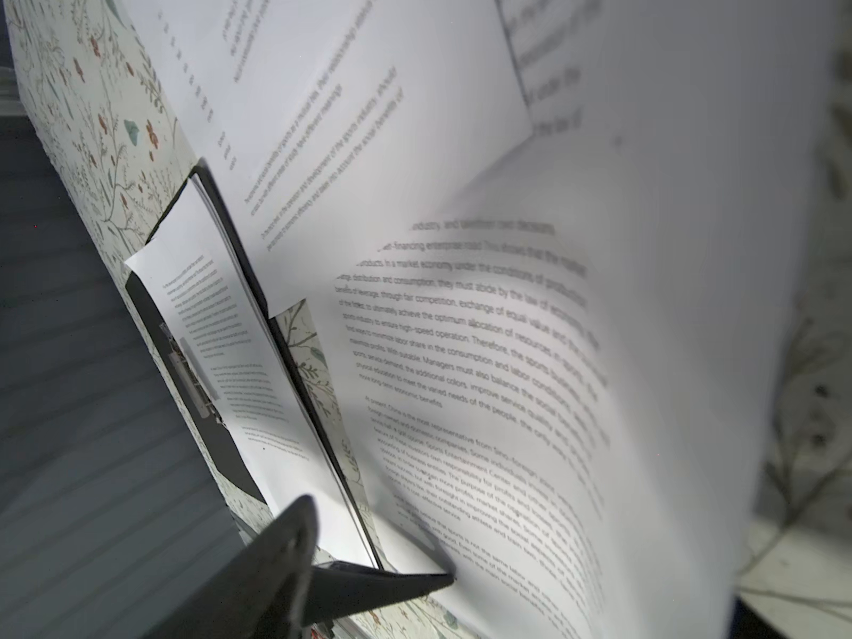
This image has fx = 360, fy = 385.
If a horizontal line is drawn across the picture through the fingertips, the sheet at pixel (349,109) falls above it.
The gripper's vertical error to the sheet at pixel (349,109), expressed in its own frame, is 3.5in up.
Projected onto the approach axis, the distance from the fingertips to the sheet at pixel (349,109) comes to 3.2in.
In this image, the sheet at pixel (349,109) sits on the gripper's left.
